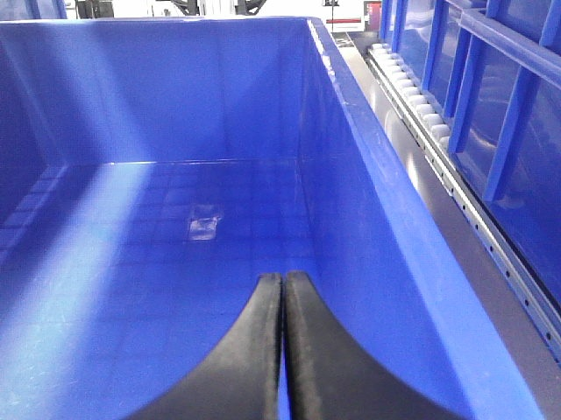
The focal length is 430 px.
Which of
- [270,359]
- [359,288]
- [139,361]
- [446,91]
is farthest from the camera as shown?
[446,91]

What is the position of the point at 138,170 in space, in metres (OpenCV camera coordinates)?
(-0.169, -0.032, 0.527)

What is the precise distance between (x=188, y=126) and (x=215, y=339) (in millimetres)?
278

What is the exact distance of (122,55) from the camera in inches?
18.26

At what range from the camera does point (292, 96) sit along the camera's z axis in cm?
49.8

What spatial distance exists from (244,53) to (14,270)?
307mm

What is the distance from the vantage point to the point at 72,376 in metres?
0.296

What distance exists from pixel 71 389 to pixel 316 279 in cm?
19.5

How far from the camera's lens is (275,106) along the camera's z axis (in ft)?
1.654

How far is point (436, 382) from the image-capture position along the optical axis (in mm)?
127

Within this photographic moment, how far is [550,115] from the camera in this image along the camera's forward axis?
0.344 meters

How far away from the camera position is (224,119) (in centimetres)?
51.2

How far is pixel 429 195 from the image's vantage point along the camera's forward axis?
0.447 meters

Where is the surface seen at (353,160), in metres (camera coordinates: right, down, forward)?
(0.041, -0.019, 0.234)

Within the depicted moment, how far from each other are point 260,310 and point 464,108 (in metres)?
0.484

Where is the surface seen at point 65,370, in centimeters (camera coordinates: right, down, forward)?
(-14.6, 12.0, 30.0)

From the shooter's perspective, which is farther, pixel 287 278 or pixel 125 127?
pixel 125 127

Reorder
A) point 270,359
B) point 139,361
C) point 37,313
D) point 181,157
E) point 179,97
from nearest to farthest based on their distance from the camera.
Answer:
point 270,359, point 139,361, point 37,313, point 179,97, point 181,157

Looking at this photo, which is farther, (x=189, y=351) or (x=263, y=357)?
(x=189, y=351)

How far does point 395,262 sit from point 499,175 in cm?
31.7

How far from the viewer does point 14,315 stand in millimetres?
342

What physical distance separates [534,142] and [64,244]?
1.418ft

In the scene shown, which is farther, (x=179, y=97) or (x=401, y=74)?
(x=401, y=74)
